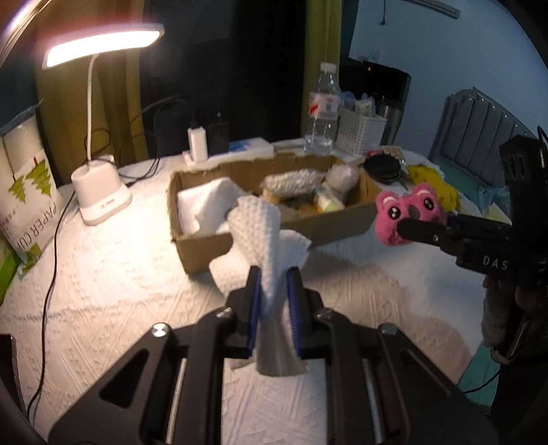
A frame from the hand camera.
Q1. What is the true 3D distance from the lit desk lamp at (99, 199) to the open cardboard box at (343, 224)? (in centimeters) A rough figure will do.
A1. approx. 39 cm

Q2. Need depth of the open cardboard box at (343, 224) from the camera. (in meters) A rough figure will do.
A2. approx. 0.25 m

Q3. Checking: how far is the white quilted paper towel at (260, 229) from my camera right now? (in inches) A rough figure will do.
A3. approx. 5 in

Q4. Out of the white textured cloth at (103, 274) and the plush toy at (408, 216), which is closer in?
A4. the plush toy

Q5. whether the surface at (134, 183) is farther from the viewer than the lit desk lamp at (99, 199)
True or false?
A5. true

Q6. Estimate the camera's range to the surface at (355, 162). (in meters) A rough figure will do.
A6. approx. 0.46 m

